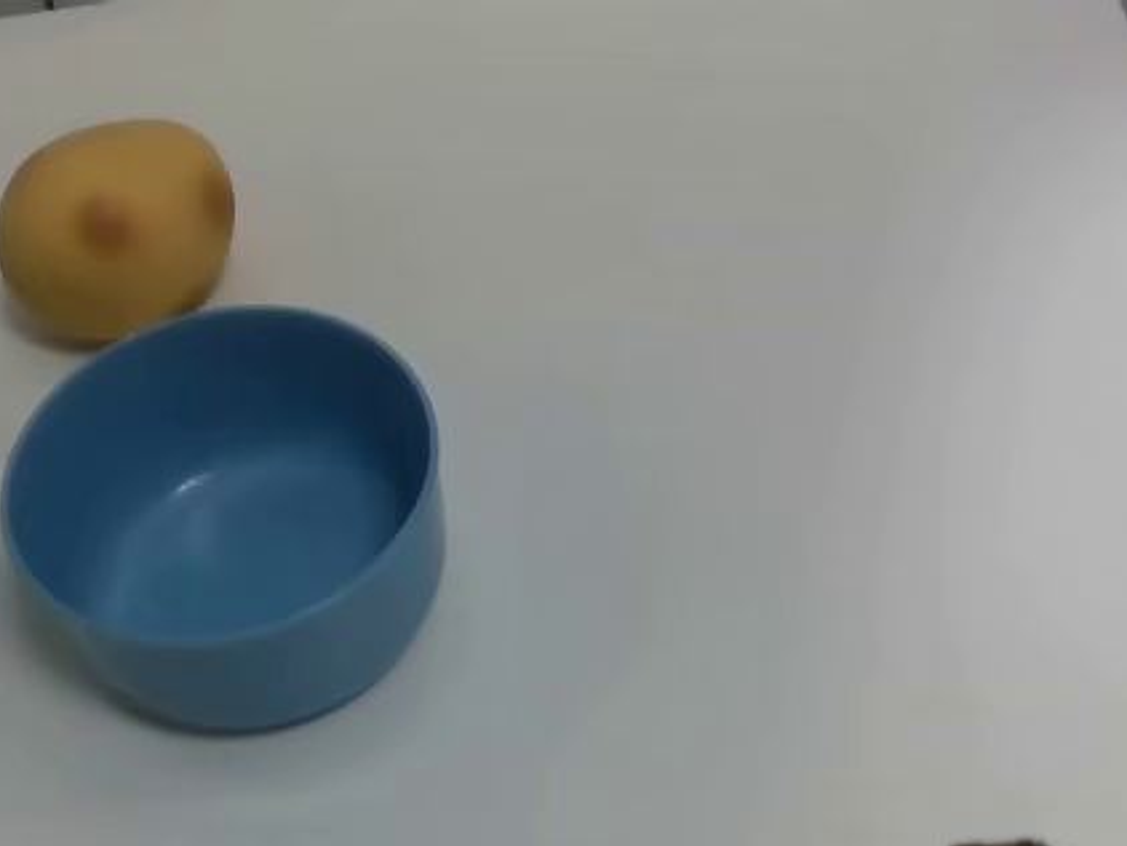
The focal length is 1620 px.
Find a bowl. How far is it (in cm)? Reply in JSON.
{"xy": [222, 519], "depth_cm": 48.2}
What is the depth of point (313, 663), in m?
0.413
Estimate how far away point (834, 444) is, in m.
0.499
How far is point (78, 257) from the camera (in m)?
0.512
